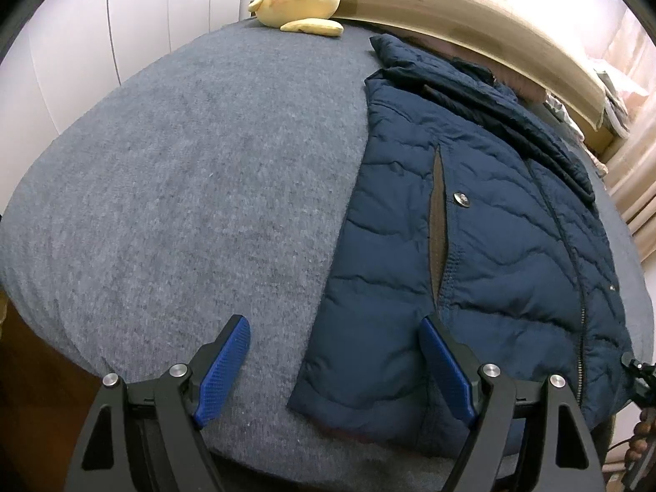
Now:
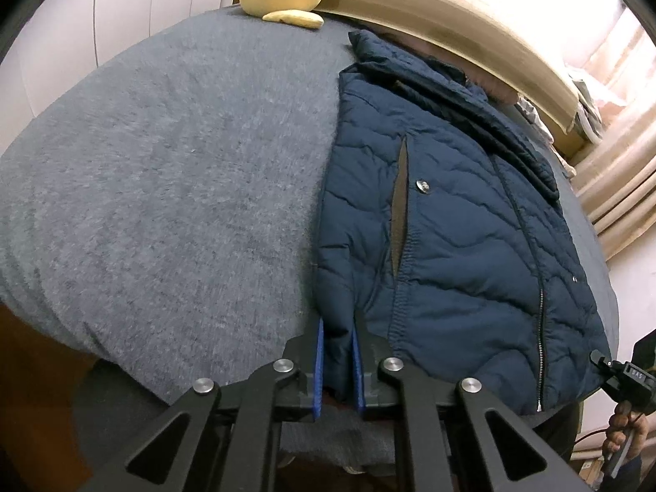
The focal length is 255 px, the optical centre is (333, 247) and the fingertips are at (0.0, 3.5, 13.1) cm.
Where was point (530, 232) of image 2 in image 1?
[570, 241]
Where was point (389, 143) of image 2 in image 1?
[421, 155]
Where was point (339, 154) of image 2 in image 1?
[365, 174]
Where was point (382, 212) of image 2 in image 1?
[418, 231]
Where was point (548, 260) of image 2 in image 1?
[589, 271]
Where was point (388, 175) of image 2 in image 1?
[422, 190]
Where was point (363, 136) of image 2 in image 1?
[391, 151]
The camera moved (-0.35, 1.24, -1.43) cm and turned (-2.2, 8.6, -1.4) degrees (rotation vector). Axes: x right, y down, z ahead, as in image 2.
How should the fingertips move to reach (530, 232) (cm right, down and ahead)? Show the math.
Same point in image 1: (570, 241)
Lens distortion: too large to triangulate
Depth by eye ≈ 21.6 cm
Right of the camera ≈ 21.5 cm
Down from the camera ≈ -1.7 cm
From the fingertips = (right, down, depth) - fingertips = (21.5, -1.7, 21.6) - (0.0, 3.5, 13.1) = (21.5, -5.2, 8.5) cm
Would closing now pinch that exact spot? no
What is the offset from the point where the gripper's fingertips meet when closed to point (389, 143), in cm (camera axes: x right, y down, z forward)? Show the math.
Same point in image 1: (421, 155)
Lens distortion: small
Without the rotation = (421, 155) rotated by (2.2, -8.6, 1.4) degrees = (383, 149)
Shift in x = 383 - 389 = -6 px, too small to triangulate
Depth by eye ≈ 20.0 cm
Right of the camera ≈ 4.8 cm
Down from the camera ≈ -8.9 cm
From the fingertips = (right, down, depth) - fingertips = (4.8, -8.9, 20.0) - (0.0, 3.5, 13.1) = (4.8, -12.4, 6.9) cm
Would closing now pinch that exact spot? no
